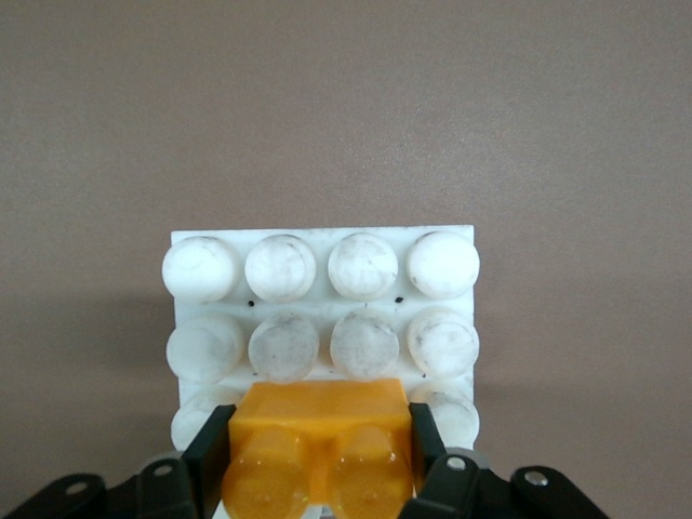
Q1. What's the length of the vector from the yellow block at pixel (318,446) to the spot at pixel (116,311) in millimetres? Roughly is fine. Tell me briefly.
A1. roughly 112 mm

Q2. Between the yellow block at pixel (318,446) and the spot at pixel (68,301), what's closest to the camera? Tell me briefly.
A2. Closer: the yellow block at pixel (318,446)

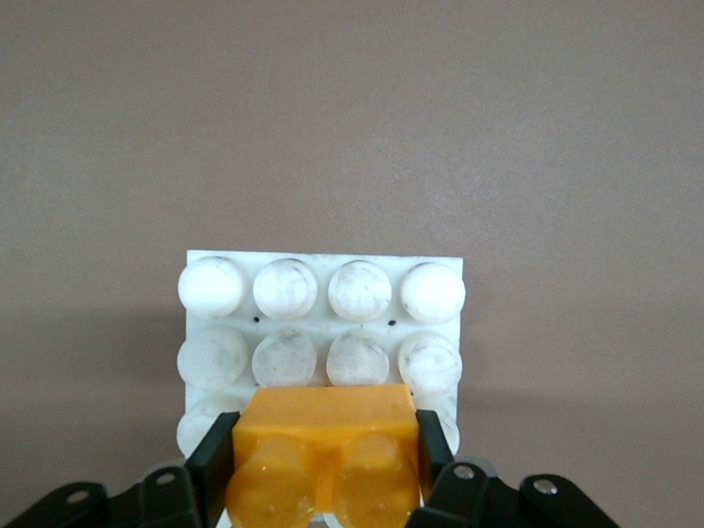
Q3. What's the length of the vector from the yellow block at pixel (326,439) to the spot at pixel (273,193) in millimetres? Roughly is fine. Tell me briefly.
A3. roughly 118 mm

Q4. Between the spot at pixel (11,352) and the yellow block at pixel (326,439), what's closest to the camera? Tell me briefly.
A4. Closer: the yellow block at pixel (326,439)

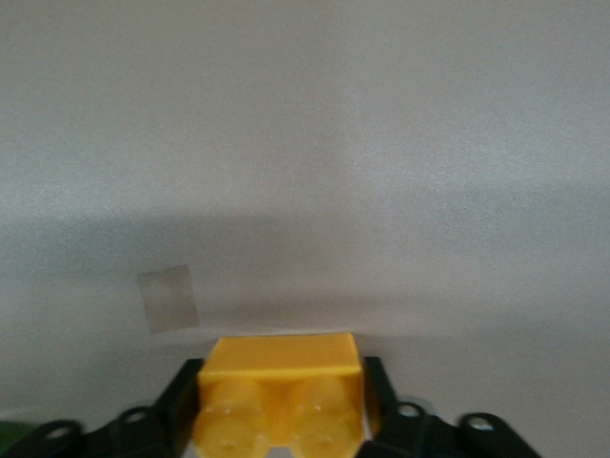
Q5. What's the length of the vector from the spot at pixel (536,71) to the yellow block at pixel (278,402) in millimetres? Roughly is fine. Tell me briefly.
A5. roughly 183 mm

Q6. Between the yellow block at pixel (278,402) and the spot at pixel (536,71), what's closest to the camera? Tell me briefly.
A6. Closer: the yellow block at pixel (278,402)

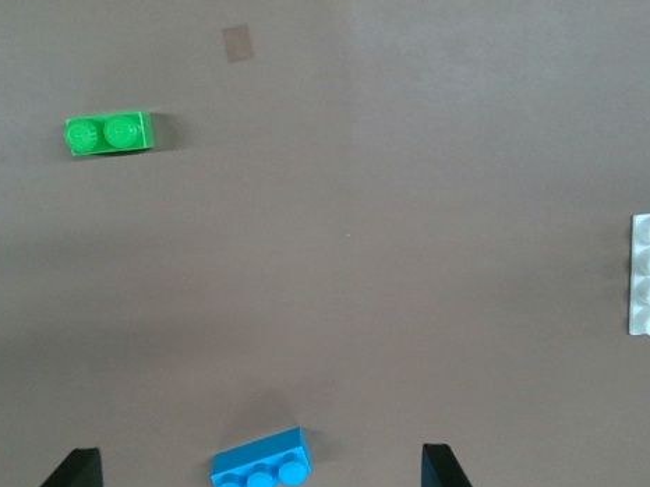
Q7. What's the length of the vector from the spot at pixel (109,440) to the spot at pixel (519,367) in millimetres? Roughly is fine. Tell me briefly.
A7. roughly 431 mm

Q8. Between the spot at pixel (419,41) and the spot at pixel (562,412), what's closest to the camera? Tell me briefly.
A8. Closer: the spot at pixel (419,41)

